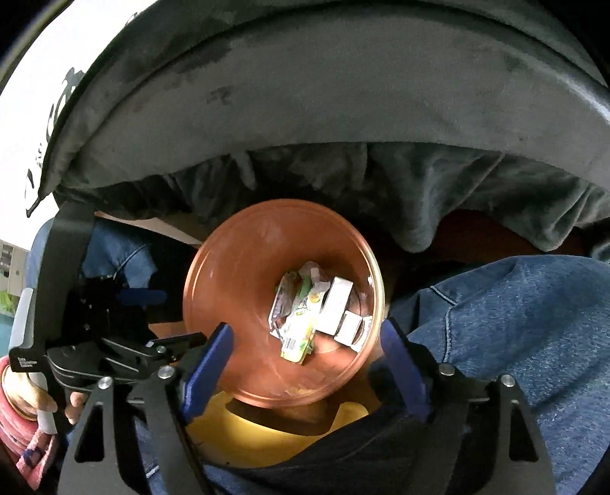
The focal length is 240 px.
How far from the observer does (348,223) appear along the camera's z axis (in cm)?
23.3

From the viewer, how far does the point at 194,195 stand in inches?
9.11

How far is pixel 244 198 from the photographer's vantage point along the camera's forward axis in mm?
274

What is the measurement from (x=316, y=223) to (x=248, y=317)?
0.19 meters

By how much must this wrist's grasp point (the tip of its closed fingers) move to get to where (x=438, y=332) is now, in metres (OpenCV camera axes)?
(0.090, 0.011, 0.009)

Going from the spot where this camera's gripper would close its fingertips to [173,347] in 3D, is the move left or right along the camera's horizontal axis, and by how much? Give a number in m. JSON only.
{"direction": "left", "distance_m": 0.095}

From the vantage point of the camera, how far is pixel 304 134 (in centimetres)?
14.7

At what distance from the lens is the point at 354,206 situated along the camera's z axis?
23.4 cm

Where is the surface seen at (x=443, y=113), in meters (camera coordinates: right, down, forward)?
(0.081, -0.090, 0.100)

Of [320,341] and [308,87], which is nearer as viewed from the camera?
[308,87]

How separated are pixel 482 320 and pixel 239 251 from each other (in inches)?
11.09

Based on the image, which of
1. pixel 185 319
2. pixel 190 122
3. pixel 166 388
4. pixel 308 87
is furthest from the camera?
pixel 185 319

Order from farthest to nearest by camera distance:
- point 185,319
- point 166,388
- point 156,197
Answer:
point 156,197 → point 185,319 → point 166,388

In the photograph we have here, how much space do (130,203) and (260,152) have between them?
29.9 centimetres

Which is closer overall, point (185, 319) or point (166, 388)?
point (166, 388)

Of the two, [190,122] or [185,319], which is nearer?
[190,122]

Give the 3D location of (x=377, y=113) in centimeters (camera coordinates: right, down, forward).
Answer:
(4.2, -9.2, 11.6)

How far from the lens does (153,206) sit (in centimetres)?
32.6

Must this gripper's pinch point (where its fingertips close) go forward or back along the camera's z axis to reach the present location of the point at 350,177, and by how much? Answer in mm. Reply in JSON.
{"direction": "forward", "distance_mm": 60}

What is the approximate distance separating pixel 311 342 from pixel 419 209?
26.3 centimetres

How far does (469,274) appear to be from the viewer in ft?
0.59

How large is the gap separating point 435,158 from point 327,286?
0.849 ft

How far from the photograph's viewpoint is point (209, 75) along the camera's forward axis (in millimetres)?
95

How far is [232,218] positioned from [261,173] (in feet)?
0.23

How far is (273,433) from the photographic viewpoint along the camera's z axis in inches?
10.03

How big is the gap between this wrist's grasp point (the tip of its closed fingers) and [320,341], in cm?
25.3

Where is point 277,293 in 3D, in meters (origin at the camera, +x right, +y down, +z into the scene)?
(-0.049, 0.048, 0.388)
